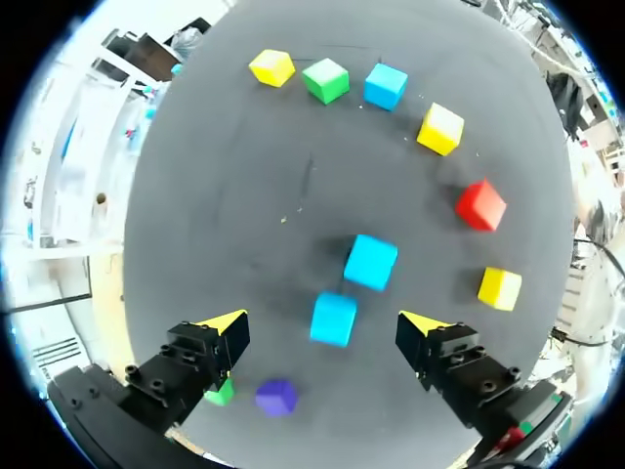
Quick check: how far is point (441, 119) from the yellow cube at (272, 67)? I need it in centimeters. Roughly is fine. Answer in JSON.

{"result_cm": 16}

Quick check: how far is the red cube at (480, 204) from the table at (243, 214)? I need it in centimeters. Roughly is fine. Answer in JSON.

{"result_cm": 20}

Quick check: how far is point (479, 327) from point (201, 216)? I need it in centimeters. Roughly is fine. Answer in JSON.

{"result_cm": 31}

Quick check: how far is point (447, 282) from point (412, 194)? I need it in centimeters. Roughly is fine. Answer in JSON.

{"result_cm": 8}

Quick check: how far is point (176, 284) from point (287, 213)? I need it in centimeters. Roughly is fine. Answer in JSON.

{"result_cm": 17}

